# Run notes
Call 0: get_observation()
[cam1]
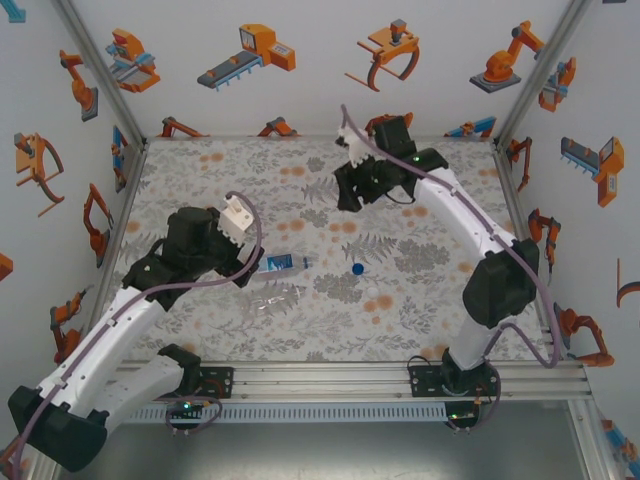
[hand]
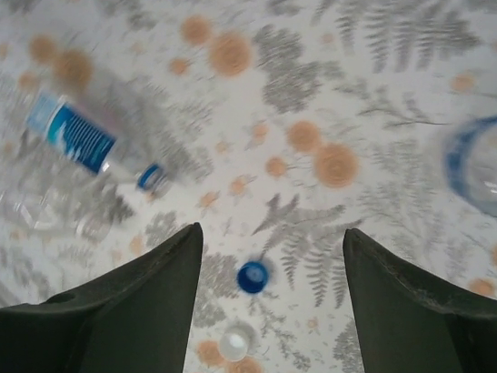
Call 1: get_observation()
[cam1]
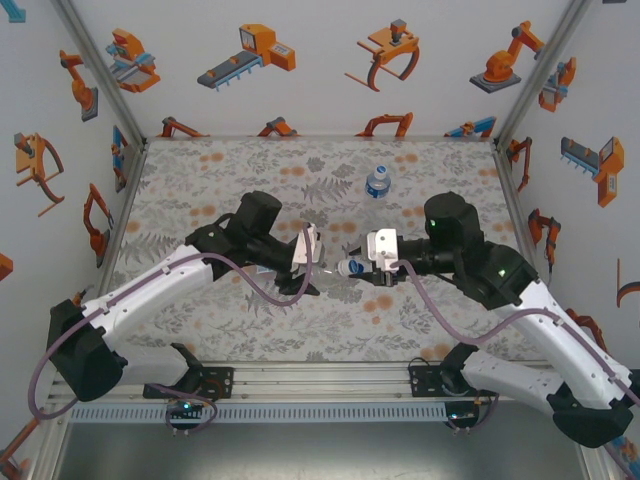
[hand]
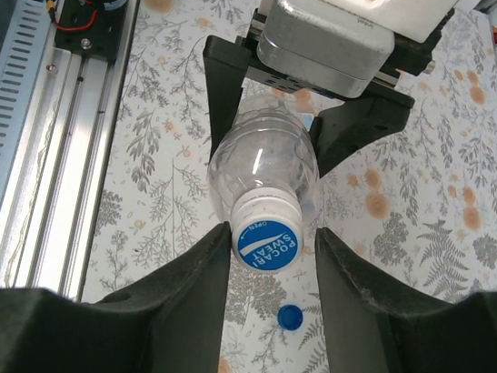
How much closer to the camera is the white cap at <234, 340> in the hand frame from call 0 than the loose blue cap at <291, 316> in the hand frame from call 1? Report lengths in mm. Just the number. 76
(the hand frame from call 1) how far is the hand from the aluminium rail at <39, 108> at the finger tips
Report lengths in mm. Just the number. 396
